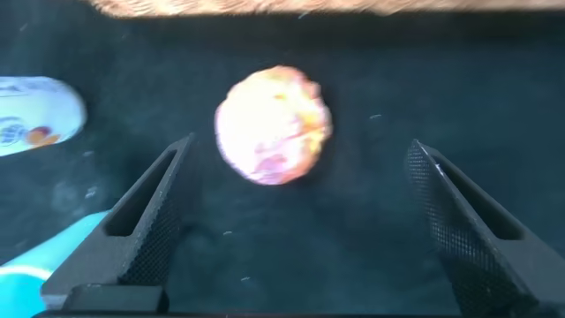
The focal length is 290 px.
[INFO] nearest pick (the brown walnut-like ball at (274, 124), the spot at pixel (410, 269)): brown walnut-like ball at (274, 124)
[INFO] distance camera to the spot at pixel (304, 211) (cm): 24.0
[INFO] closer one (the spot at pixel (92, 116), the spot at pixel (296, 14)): spot at pixel (296, 14)
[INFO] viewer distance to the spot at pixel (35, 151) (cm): 24.6
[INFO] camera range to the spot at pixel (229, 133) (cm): 17.7
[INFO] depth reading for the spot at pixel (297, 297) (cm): 26.3
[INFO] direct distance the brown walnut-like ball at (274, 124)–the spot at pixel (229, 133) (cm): 3.0
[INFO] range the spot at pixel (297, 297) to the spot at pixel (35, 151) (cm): 26.5
